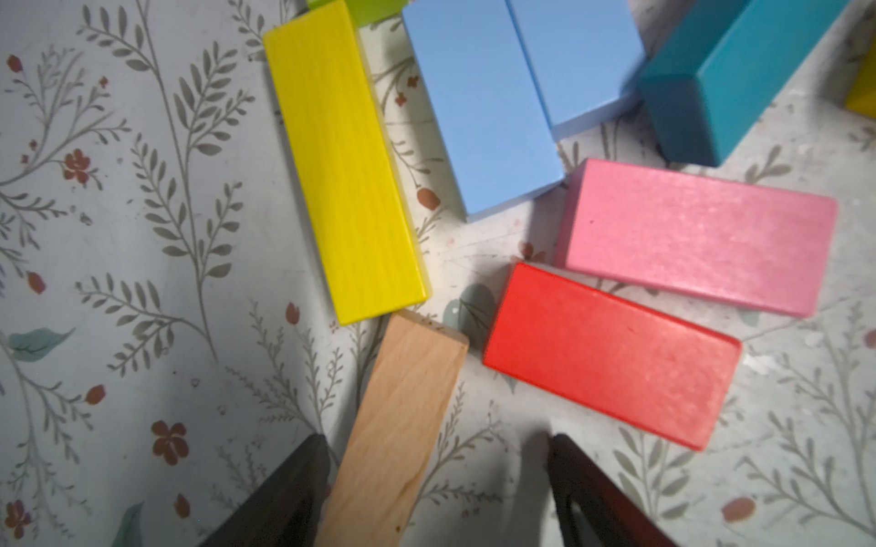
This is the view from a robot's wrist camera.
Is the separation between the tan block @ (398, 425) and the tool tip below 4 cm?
Yes

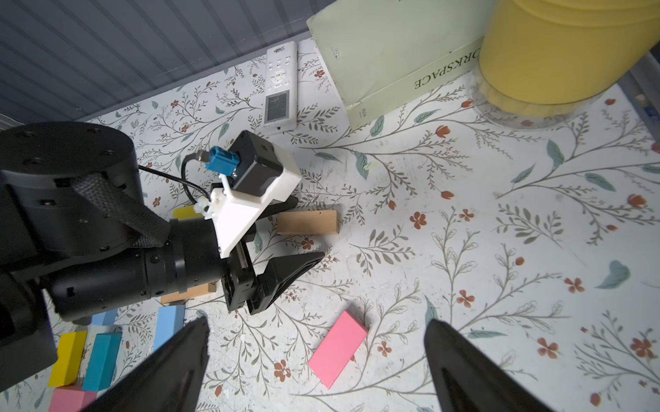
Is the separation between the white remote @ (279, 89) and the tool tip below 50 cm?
Yes

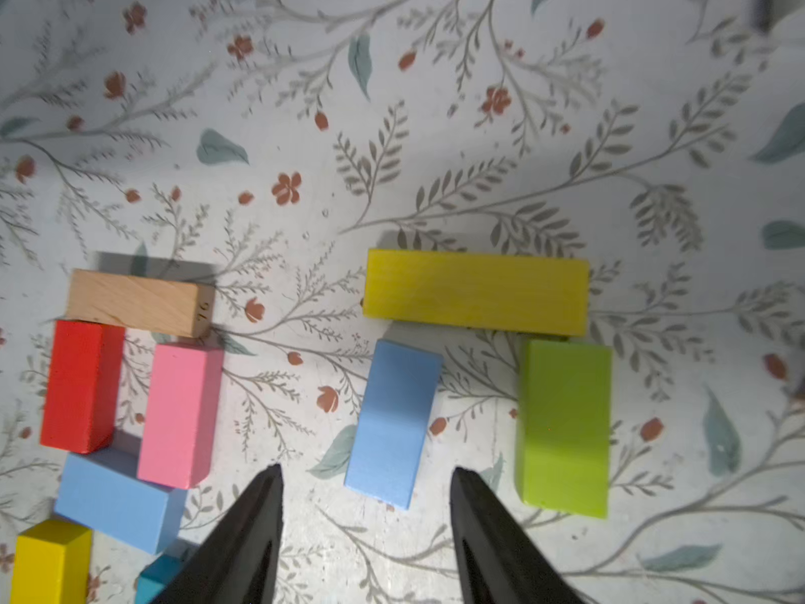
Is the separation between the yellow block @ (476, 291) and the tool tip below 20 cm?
Yes

